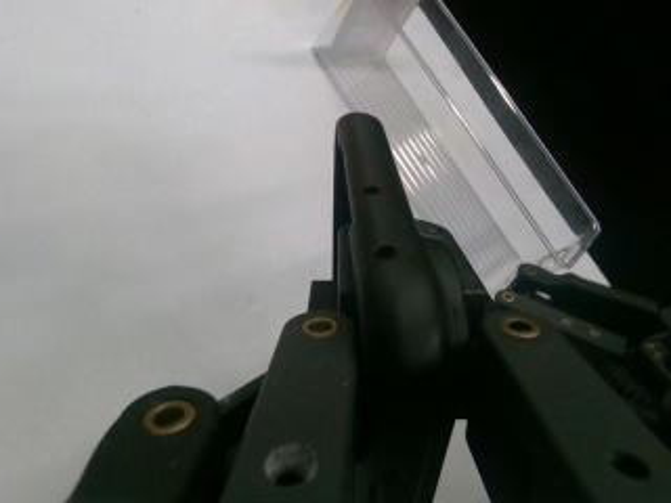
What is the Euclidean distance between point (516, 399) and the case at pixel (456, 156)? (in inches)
Straight line: 15.4 inches.

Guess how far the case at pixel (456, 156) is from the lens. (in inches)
Its depth is about 16.7 inches.

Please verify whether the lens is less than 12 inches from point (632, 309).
yep

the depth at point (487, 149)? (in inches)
The camera is 18.2 inches from point (487, 149).

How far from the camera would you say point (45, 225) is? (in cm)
Depth: 19.9 centimeters.

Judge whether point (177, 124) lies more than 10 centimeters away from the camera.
yep

